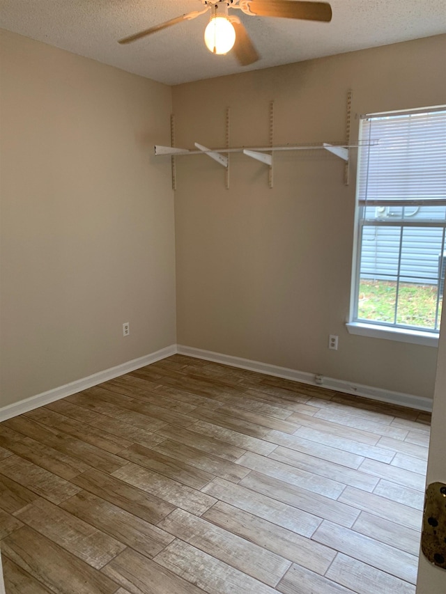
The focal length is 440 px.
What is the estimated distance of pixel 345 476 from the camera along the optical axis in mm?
2520

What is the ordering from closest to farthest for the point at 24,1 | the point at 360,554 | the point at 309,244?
1. the point at 360,554
2. the point at 24,1
3. the point at 309,244

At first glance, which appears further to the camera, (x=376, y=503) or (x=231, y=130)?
(x=231, y=130)

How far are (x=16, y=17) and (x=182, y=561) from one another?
10.4 ft

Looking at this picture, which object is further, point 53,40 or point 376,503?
point 53,40

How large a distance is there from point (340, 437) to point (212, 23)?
8.34ft

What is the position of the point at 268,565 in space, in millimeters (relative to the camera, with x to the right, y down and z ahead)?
(196, 1153, 1882)

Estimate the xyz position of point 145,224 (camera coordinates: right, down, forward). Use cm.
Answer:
(-73, -68, 413)

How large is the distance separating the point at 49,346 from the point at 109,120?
193 cm

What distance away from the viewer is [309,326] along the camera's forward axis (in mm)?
3779

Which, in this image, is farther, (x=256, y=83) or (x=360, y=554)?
(x=256, y=83)

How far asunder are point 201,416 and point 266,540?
128 cm

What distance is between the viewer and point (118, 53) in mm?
3348

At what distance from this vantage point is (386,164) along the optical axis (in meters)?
3.28

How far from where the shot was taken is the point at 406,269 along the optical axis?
3307 mm

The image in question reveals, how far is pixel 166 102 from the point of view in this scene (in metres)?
4.23

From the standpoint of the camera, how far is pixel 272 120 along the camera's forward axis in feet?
12.2

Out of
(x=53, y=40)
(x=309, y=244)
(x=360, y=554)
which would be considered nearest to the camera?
(x=360, y=554)

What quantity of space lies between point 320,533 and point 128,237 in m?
2.84

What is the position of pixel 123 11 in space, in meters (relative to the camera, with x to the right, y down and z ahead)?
(-0.59, -1.70, 2.62)

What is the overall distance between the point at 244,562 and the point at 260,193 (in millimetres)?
2852

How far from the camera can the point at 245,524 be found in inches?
83.7

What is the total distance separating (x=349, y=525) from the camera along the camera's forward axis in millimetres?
2127
